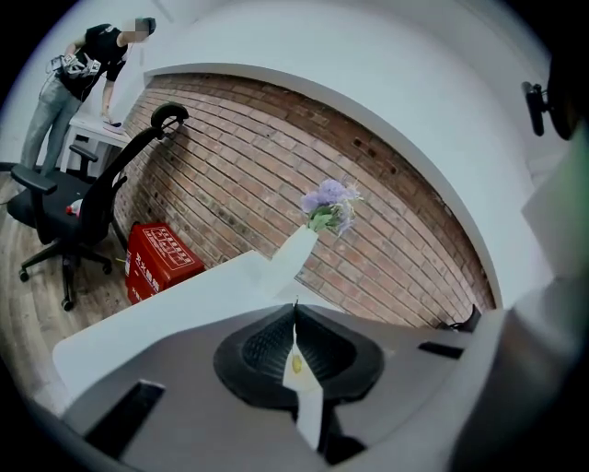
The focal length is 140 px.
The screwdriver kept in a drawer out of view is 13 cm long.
What is the distance between point <379, 251> and the shared flowers located at <329, 205>, measured point to point? Roughly is fine.
41 cm
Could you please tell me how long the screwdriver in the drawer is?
The screwdriver is 13 cm long.
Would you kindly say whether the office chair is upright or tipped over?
The office chair is upright.
Which of point <184, 189> and point <318, 132> is the camera farther from?
Point <184, 189>
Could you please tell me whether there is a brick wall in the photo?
Yes, there is.
Tell me the distance between the camera and point <332, 172>. Roughly is fine.
52 cm
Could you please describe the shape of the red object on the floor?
Boxy, with flat sides
Let me know the depth of the shared flowers located at <329, 205>. Roughly is fine.
27 cm
